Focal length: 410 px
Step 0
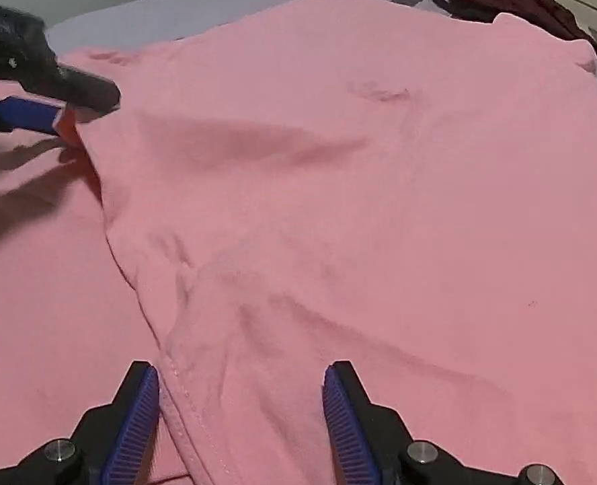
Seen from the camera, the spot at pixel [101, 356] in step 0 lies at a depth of 13.0 cm.
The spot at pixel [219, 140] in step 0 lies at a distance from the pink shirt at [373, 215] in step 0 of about 8.7 cm.
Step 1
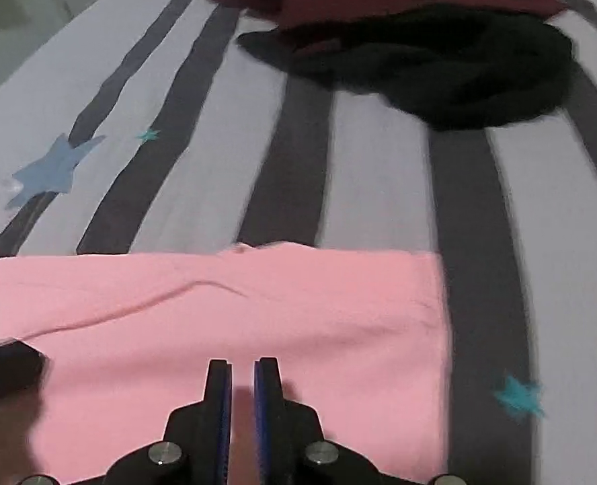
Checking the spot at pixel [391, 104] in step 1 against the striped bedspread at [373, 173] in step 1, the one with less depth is the striped bedspread at [373, 173] in step 1.
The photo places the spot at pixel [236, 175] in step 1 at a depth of 23.1 cm.
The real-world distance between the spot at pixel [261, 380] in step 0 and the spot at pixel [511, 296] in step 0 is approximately 10.5 cm.
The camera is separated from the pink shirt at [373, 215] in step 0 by 18.3 cm.
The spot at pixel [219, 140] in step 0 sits 20.7 cm from the camera.
